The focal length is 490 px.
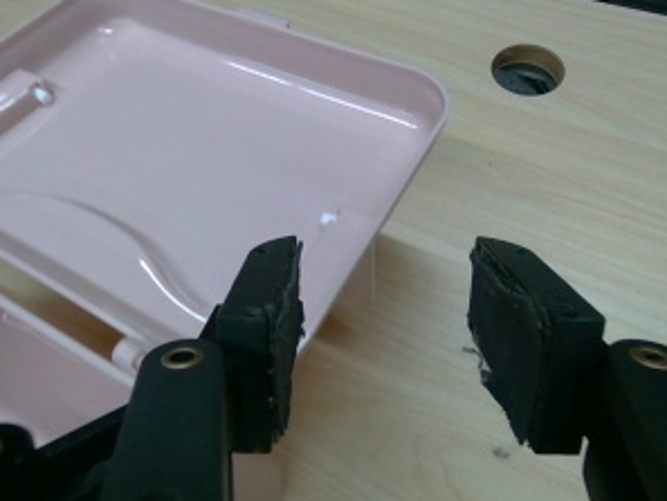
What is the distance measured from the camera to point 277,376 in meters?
0.076

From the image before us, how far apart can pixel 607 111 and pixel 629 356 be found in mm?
298

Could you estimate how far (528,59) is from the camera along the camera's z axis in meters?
0.347

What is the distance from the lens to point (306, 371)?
0.866 ft

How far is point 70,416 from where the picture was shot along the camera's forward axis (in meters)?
0.264

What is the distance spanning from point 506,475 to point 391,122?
176 millimetres

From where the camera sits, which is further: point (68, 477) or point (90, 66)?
point (90, 66)

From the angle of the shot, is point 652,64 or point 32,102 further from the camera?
point 652,64

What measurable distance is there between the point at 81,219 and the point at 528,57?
1.021 feet

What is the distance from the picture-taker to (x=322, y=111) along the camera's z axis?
0.234m

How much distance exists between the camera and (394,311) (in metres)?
0.272

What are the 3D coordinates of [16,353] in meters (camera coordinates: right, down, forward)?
(-0.183, 0.060, 0.285)

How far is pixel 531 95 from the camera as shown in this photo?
330 millimetres

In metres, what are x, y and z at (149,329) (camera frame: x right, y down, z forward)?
(-0.068, 0.029, 0.183)

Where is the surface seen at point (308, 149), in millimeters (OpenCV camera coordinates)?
(-11, -46, 224)

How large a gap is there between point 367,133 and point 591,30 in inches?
9.16

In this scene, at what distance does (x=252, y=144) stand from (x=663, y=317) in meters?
0.229

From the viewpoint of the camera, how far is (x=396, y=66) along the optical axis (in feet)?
0.702

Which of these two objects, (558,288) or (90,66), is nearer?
(558,288)

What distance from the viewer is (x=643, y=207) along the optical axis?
11.02 inches

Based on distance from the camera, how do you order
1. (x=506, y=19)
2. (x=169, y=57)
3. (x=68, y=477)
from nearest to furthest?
(x=68, y=477) < (x=169, y=57) < (x=506, y=19)

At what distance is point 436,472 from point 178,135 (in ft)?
0.671

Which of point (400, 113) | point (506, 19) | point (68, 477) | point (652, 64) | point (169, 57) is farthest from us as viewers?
point (506, 19)
